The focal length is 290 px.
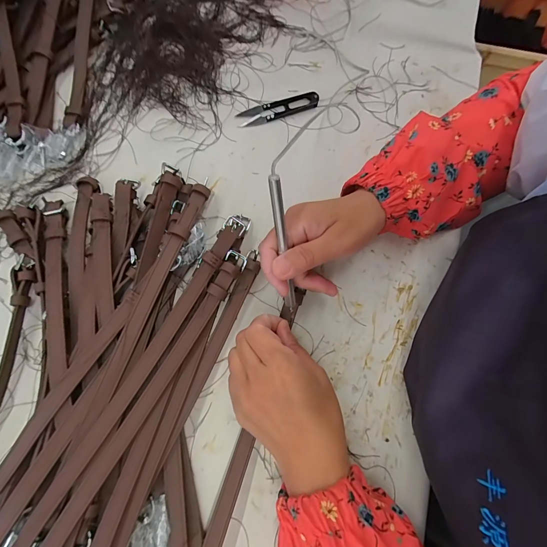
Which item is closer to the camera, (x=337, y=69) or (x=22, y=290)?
(x=22, y=290)

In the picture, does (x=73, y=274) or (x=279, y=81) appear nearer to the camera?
(x=73, y=274)

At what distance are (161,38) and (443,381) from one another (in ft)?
1.605

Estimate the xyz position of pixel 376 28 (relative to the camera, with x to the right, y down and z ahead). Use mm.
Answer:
(135, -319, 383)

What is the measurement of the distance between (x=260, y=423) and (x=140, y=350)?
13.0 centimetres

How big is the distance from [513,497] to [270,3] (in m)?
0.546

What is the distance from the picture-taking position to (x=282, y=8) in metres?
0.380

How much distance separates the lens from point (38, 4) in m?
0.360

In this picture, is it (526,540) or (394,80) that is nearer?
(526,540)

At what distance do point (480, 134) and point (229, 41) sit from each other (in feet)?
1.056

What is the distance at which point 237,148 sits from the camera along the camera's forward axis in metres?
0.354

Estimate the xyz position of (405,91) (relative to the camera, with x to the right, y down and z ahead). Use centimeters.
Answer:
(16.7, -22.9, 37.0)

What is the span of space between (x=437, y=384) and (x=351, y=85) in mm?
346

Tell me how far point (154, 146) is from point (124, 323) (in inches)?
8.28

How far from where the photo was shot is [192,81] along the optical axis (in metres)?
0.369

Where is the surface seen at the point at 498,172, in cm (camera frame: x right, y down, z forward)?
(22.1, -9.9, 28.8)

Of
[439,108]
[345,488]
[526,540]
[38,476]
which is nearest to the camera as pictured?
[526,540]

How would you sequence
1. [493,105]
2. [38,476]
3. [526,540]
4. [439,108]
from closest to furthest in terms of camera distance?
1. [526,540]
2. [38,476]
3. [493,105]
4. [439,108]

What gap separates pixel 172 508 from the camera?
0.248 metres

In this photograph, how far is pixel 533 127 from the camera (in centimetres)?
24.2

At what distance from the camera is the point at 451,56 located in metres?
0.377

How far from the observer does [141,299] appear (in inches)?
10.81

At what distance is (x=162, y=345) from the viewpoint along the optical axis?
0.282m
